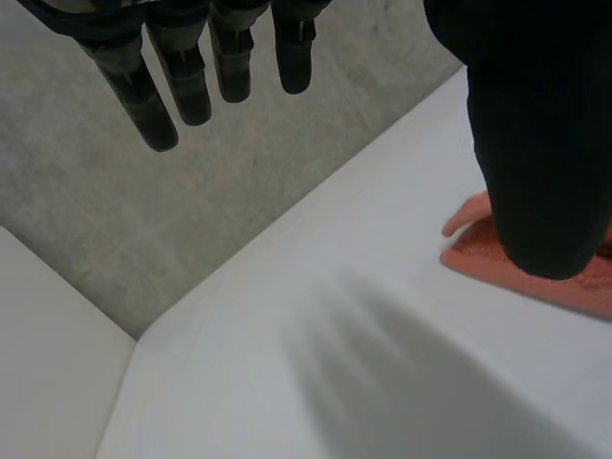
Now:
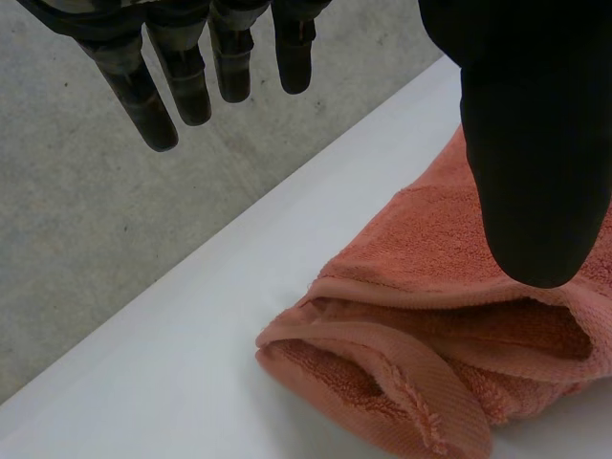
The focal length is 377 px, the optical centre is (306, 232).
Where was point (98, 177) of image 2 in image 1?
[231, 113]
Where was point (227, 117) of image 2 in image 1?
[349, 46]
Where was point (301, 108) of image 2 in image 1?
[424, 35]
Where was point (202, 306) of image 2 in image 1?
[344, 230]
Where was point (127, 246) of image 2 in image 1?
[256, 181]
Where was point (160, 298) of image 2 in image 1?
[292, 228]
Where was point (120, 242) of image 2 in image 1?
[250, 177]
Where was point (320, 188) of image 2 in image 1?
[457, 116]
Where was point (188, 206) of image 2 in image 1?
[311, 141]
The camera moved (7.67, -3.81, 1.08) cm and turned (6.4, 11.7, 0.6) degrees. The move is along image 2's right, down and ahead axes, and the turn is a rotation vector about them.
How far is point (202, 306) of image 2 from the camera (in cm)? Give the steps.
Same point in image 1: (344, 230)
Lens distortion: small
Corrected for the turn = (344, 230) rotated by (-6.4, -11.7, -0.6) degrees = (267, 272)
Disparity in x = 267 - 202 = 65 px
Pixels from centre = 267 - 306 = -39 px
Depth = (focal length × move right - pixels from centre × move ahead) / disparity = (377 × 7.67 - (-39) × 1.08) / 65 = (2891.59 - (-42.12)) / 65 = 2933.71 / 65 = 45.1 cm
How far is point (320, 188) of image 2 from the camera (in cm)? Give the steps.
Same point in image 1: (457, 116)
Lens distortion: small
Corrected for the turn = (457, 116) rotated by (-6.4, -11.7, -0.6) degrees = (370, 165)
Disparity in x = 370 - 320 = 50 px
Pixels from centre = 370 - 306 = 64 px
Depth = (focal length × move right - pixels from centre × move ahead) / disparity = (377 × 7.67 - 64 × 1.08) / 50 = (2891.59 - 69.12) / 50 = 2822.47 / 50 = 56.4 cm
